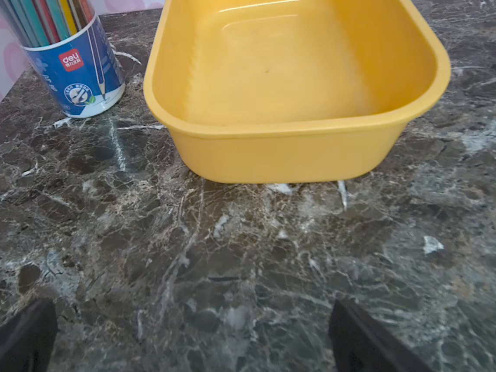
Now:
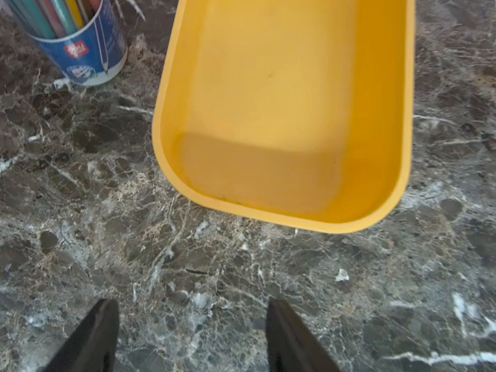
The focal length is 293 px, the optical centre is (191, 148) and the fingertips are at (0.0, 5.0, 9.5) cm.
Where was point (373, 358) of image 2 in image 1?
out of view
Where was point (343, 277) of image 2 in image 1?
[433, 246]
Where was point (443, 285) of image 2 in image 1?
out of view
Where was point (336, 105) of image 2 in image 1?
[343, 79]
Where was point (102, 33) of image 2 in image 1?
[96, 48]
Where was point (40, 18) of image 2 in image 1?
[35, 19]
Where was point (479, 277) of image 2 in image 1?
out of view
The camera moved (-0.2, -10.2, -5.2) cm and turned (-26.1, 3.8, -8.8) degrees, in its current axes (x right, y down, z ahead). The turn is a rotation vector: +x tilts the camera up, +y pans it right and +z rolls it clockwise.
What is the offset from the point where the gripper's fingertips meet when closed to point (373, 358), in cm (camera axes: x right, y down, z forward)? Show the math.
Match in image 1: out of view, so can't triangulate
Estimated depth ≈ 21.2 cm
Right of the camera ≈ 13.2 cm
Down from the camera ≈ 14.3 cm
Offset = (right, down, depth) - fingertips = (13.2, 14.3, 21.2) - (0.0, 5.0, 9.5) = (13.2, 9.3, 11.7) cm
Between the fingers? no
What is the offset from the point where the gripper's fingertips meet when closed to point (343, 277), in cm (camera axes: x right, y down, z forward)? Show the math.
Match in image 1: (433, 246)
Lens distortion: small
Without the rotation = (433, 246) rotated by (26.1, -3.8, 8.8) degrees = (382, 138)
Shift in y = 138 - 277 = -139 px
Pixels from centre = 138 - 148 = -10 px
Depth = (focal length * move down - pixels from centre * move ahead) / shift = (293 * (-10.2) - (-10) * (-5.2)) / (-139) = (-2988.6 - 52) / (-139) = -3040.6 / (-139) = 21.9 cm
Right of the camera ≈ 11.4 cm
Down from the camera ≈ 9.1 cm
Offset = (right, down, depth) - fingertips = (11.4, 9.1, 21.9) - (0.0, 5.0, 9.5) = (11.4, 4.1, 12.4) cm
Between the fingers? no
